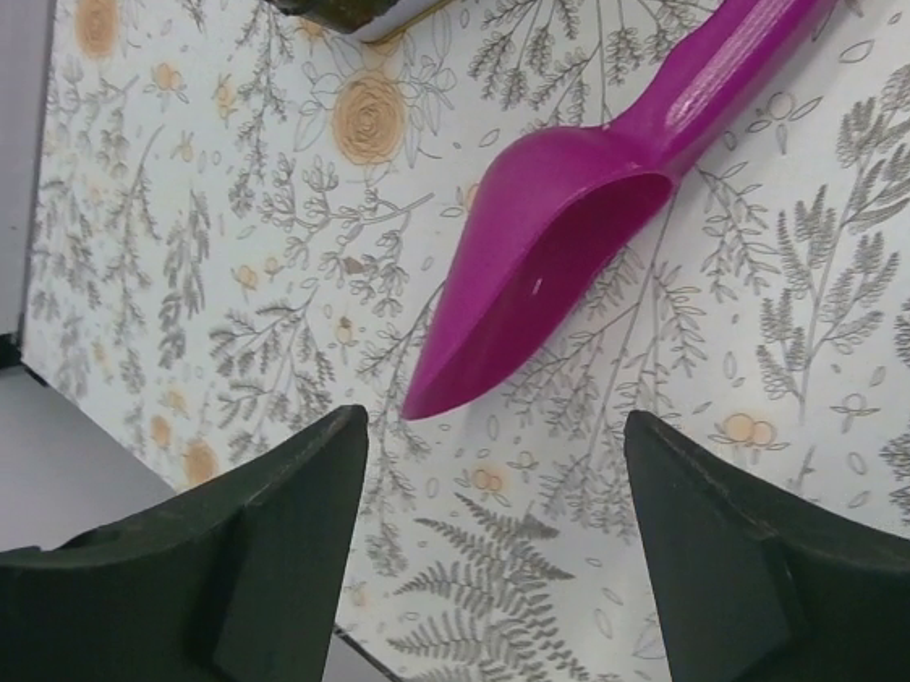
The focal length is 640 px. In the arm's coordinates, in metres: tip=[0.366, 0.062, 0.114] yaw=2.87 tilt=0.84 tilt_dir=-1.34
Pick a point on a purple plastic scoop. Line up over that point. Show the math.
Purple plastic scoop: at (569, 193)
Going straight down, the gripper lands at: (622, 356)
Error right in the picture ≈ 0.000 m
Error up in the picture ≈ 0.055 m
Picture right, in the arm's axes = (cos(yaw), sin(yaw)) = (cos(2.87), sin(2.87)) = (-0.963, 0.268)
Picture up, in the arm's axes = (-sin(yaw), cos(yaw)) = (-0.268, -0.963)
Move = error right × picture right + error up × picture up = 0.000 × (-0.963, 0.268) + 0.055 × (-0.268, -0.963) = (-0.015, -0.053) m
Goal = tip + move = (0.366, 0.062) + (-0.015, -0.053) = (0.351, 0.009) m
Distance to move = √((-0.015)² + (-0.053)²) = 0.055 m
Already lined up (within 0.02 m)? 0.055 ≥ 0.02, so no
